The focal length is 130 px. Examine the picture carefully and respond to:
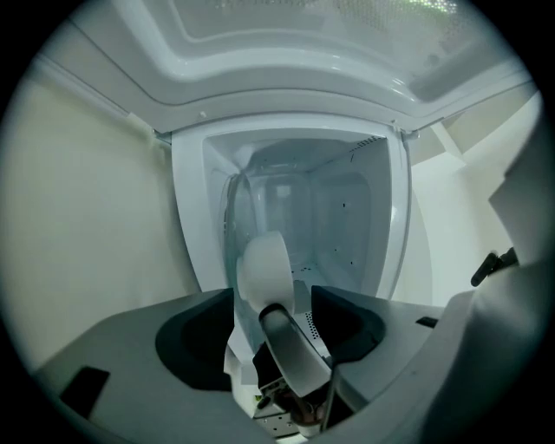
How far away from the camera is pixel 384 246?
0.122 m

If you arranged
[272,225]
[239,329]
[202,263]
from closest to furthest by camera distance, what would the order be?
[202,263] → [239,329] → [272,225]

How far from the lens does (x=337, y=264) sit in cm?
26.1

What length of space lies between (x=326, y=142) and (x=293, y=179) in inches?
8.09

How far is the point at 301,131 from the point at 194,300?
145 mm

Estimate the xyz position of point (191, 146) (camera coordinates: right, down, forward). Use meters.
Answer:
(-0.068, -0.059, 0.085)

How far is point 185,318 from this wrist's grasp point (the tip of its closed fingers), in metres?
0.083

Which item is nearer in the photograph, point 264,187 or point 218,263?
point 218,263

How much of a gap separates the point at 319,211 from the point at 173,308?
0.331 m

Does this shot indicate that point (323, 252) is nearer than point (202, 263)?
No

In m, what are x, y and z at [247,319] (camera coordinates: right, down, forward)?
(-0.036, 0.120, 0.136)

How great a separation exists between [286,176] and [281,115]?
0.880 feet

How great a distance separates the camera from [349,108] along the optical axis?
2.77 inches

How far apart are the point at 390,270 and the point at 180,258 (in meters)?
0.240

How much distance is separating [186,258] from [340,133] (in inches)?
7.67

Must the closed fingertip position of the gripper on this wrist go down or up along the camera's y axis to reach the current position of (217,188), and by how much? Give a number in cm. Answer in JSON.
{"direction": "up", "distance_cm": 8.4}

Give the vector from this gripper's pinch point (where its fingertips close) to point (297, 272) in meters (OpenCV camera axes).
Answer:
(0.050, 0.094, 0.249)

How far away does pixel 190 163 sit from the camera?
88 mm

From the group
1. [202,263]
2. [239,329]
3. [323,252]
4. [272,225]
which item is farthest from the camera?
[272,225]

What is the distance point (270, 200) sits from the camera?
1.202 feet

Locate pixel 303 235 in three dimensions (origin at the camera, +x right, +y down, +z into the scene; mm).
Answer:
(79, 42, 388)

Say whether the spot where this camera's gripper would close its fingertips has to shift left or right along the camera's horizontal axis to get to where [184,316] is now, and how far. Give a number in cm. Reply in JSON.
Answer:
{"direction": "left", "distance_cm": 5.2}

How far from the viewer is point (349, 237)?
211 millimetres

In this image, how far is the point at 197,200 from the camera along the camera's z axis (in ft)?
0.311

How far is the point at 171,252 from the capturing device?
0.100 m

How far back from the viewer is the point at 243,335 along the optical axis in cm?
13.0
